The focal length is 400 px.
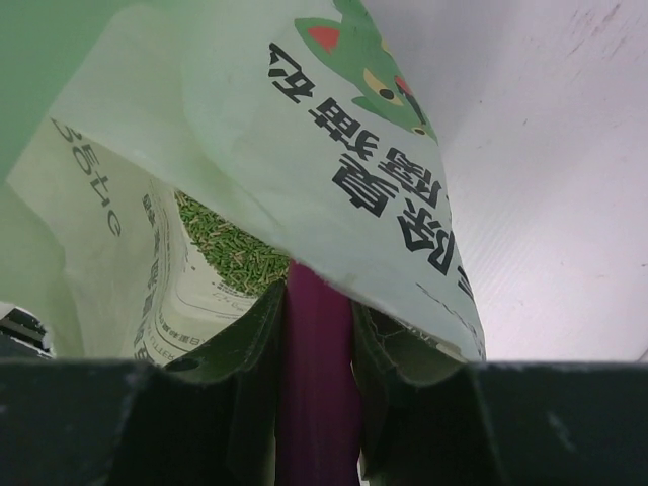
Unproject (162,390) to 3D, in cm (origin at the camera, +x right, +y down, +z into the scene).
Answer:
(-1.6, 1.5, 3.9)

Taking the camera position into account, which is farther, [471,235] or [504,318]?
[504,318]

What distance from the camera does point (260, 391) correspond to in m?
0.08

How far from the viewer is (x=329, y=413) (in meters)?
0.10

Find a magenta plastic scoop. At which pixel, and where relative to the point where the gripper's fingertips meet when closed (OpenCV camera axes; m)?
(316, 385), offset (0.000, 0.020, -0.047)

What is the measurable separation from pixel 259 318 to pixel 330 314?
0.02 m

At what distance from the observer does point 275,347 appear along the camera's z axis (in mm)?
100

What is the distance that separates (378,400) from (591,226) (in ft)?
0.98

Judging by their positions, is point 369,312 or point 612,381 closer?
point 612,381

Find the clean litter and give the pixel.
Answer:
[228, 243]

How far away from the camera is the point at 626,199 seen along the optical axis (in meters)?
0.28

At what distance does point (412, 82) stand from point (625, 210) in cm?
18.2

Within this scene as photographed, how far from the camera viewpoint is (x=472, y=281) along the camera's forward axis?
331 millimetres

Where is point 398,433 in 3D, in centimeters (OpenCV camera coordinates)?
(1.1, 2.9, 6.0)

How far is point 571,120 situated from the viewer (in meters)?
0.27

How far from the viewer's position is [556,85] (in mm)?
264

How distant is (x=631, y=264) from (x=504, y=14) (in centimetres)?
21.0

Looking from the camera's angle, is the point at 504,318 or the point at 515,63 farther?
the point at 504,318

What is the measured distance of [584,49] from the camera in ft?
0.83
